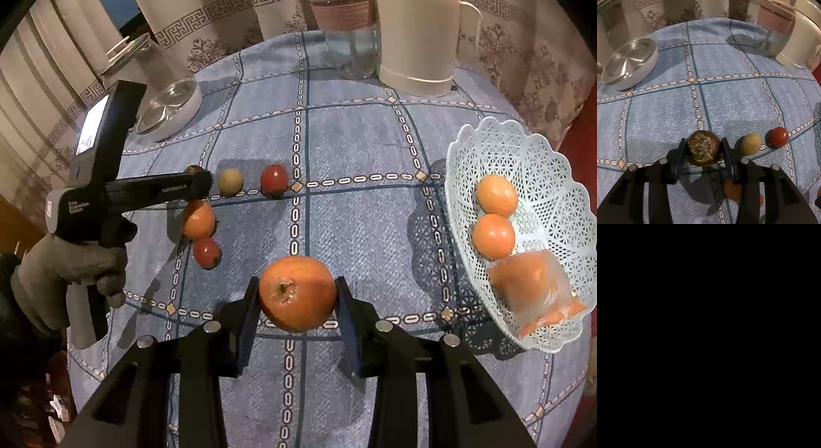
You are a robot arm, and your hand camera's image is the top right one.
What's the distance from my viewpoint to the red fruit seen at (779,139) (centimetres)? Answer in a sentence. The distance from the camera to the red fruit seen at (779,139) is 11.6 centimeters.
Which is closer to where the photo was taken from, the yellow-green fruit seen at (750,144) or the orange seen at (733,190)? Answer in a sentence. The nearer to the camera, of the yellow-green fruit seen at (750,144) and the orange seen at (733,190), is the orange.
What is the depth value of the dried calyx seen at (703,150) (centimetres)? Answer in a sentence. Seen from the camera, the dried calyx seen at (703,150) lies at a depth of 10.5 centimeters.
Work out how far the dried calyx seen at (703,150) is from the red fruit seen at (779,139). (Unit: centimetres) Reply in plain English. Straight-line distance, the dried calyx seen at (703,150) to the red fruit seen at (779,139): 10.3 centimeters.
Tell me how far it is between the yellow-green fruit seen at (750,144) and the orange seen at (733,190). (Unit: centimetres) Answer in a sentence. The real-world distance between the yellow-green fruit seen at (750,144) and the orange seen at (733,190) is approximately 5.7 centimeters.
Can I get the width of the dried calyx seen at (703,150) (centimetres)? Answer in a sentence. A grasp on the dried calyx seen at (703,150) requires a jaw opening of about 3.5 centimeters.
